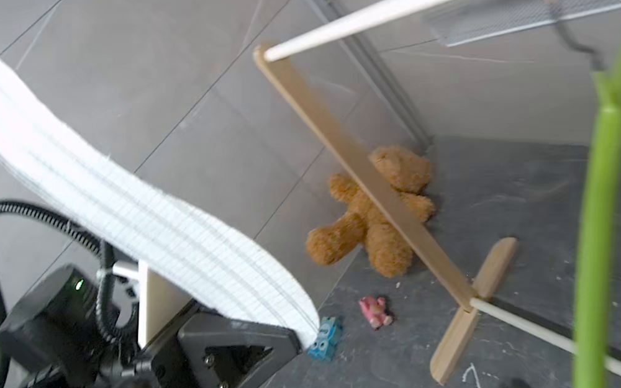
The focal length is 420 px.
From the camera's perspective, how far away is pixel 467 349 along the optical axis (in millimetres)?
588

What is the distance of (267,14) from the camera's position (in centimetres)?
79.8

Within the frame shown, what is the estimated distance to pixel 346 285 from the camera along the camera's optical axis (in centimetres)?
85.3

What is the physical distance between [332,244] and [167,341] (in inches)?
19.18

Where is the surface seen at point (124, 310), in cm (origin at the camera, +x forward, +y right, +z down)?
(31.1, -13.2, 7.6)

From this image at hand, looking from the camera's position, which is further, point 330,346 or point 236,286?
point 330,346

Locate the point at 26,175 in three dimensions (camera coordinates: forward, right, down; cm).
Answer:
(22.1, -14.5, -0.9)

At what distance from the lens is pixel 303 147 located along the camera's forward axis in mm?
867

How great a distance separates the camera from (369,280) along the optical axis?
2.666 feet

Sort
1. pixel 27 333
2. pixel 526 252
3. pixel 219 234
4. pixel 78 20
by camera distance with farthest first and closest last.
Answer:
1. pixel 78 20
2. pixel 526 252
3. pixel 27 333
4. pixel 219 234

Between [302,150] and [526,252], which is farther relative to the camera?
[302,150]

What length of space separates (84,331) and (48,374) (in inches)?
1.36

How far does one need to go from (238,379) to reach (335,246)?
47.5 centimetres

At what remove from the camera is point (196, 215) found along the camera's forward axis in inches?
8.69

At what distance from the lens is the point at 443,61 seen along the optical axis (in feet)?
2.475

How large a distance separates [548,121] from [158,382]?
0.678 metres

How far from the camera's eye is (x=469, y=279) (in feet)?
2.145

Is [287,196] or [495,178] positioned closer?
[495,178]

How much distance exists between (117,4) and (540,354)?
2.597 ft

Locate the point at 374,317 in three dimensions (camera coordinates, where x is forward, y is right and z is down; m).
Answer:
(0.706, 0.107, 0.189)

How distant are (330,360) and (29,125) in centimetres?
65.4

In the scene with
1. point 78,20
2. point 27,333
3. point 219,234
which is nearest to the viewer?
point 219,234

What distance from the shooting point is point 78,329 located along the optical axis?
0.321 meters
